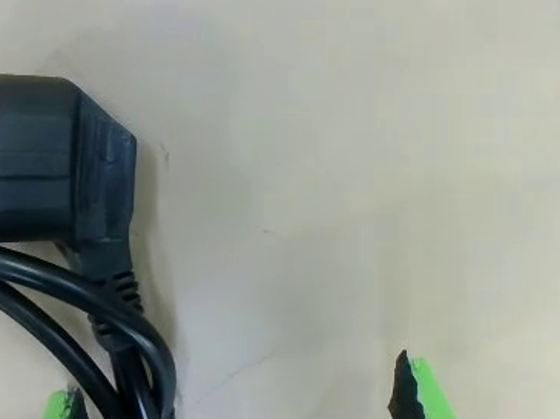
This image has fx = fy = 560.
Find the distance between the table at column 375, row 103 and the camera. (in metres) 0.142 metres
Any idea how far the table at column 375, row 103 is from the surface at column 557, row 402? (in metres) 0.130 metres
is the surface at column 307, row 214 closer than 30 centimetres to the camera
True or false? true
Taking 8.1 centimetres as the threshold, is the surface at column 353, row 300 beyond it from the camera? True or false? true
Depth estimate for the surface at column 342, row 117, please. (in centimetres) 14.2 centimetres
